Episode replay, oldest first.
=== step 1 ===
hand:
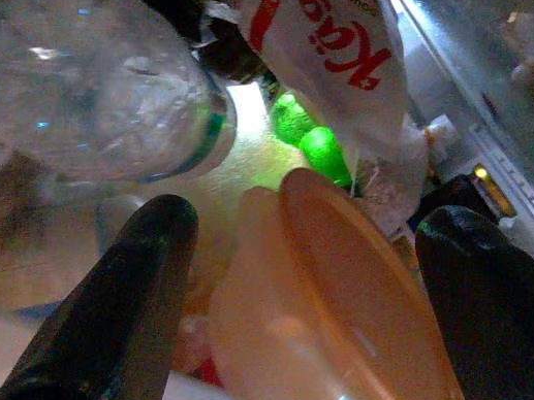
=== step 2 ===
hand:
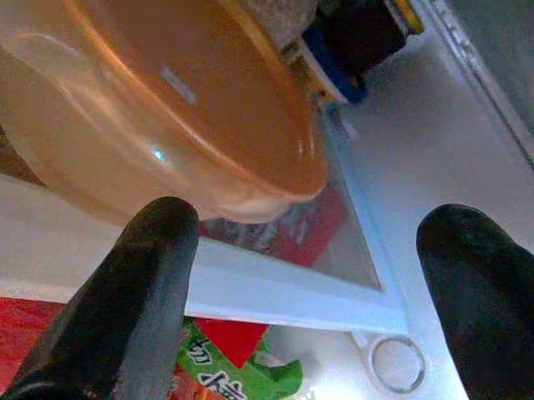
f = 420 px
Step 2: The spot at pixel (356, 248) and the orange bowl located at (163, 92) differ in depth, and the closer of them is the orange bowl located at (163, 92).
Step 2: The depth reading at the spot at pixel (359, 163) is 0.44 m.
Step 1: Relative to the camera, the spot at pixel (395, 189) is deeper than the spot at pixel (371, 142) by 0.06 m.
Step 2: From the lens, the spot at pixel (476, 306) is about 0.08 m away.
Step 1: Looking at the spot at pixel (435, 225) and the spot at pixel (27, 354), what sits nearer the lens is the spot at pixel (27, 354).
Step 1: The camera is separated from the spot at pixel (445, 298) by 0.09 m.
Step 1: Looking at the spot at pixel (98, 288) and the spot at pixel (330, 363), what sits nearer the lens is the spot at pixel (98, 288).
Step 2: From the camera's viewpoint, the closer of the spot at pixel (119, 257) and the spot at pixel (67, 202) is the spot at pixel (119, 257).
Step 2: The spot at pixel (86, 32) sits 0.10 m from the camera.
